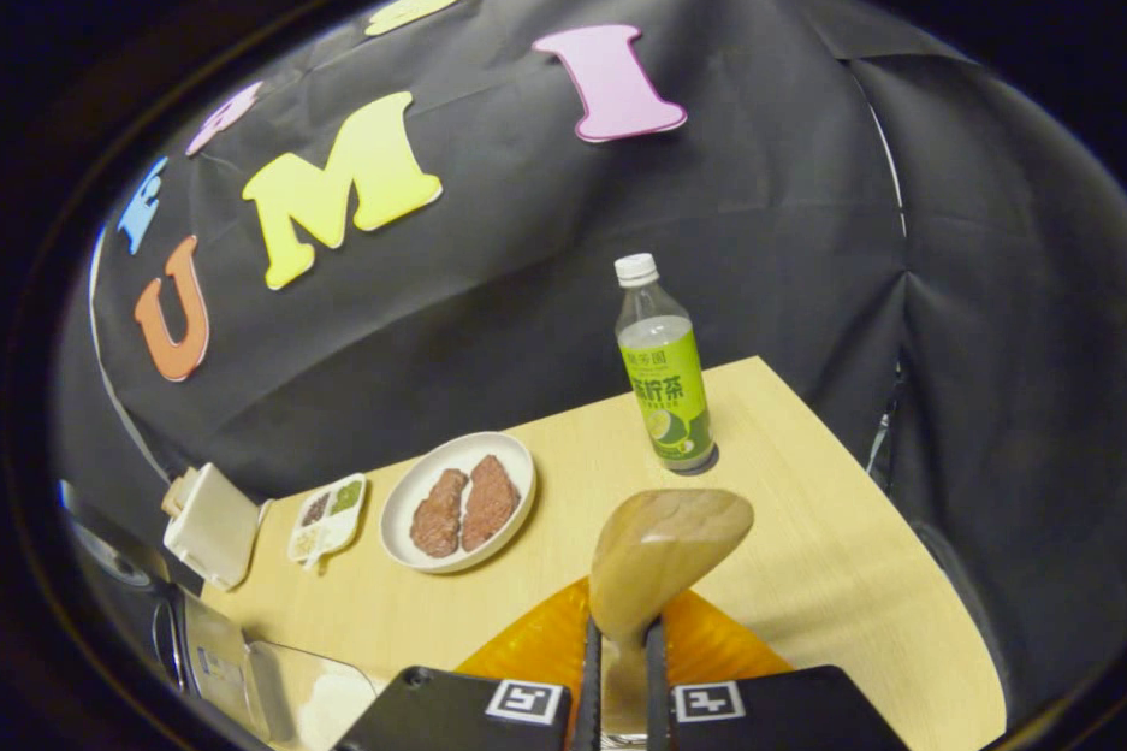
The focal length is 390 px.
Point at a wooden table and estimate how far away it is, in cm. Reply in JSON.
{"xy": [814, 565], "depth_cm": 24.3}
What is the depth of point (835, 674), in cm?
6.1
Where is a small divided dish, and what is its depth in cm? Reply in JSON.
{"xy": [327, 516], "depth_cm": 42.2}
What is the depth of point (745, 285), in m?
0.562
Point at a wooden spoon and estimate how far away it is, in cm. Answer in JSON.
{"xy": [670, 547], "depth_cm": 7.9}
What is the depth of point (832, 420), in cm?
74.6
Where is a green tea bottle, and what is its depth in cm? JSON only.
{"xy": [666, 372], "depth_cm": 29.0}
